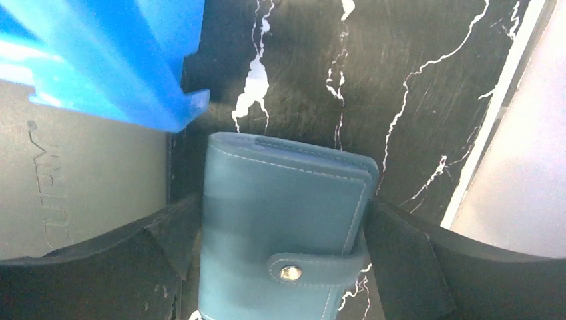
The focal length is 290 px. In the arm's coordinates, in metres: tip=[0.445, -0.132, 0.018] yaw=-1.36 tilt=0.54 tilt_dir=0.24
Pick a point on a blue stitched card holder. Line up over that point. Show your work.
Blue stitched card holder: at (290, 189)
Going straight down, the gripper lands at: (279, 199)
Offset right in the image ≈ 0.005 m
Offset up in the image ≈ 0.018 m
Image right, in the arm's axes = (cos(yaw), sin(yaw)) = (cos(-1.36), sin(-1.36)) = (0.209, -0.978)
Image up, in the arm's axes = (-sin(yaw), cos(yaw)) = (0.978, 0.209)
Move = offset right × image right + offset up × image up = 0.005 × (0.209, -0.978) + 0.018 × (0.978, 0.209) = (0.019, -0.001) m
Target = tip + move = (0.445, -0.132) + (0.019, -0.001) = (0.464, -0.133) m
Length of the move = √(0.019² + (-0.001)²) = 0.019 m
Already lined up (within 0.02 m)? 0.019 < 0.02, so yes
